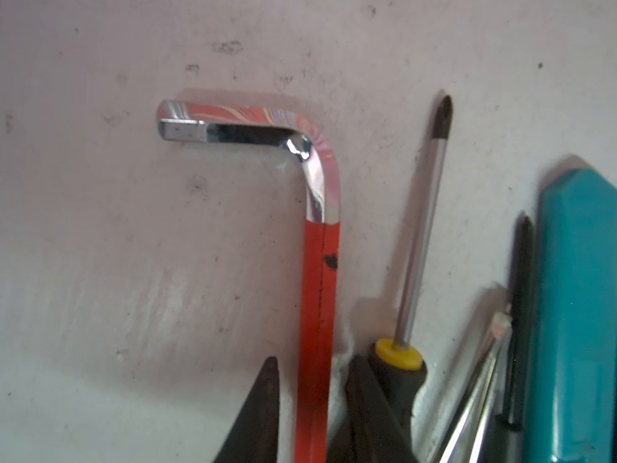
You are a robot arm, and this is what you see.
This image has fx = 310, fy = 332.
Nudging the teal knife seen at column 577, row 313 sideways with fingers on its left side in the camera's view: toward the gripper or away from the gripper? away from the gripper
Splitting the picture with one vertical line so the red hex key seen at column 318, row 288 and the teal knife seen at column 577, row 313 land on different sides, which side gets the red hex key seen at column 318, row 288: right or left? left
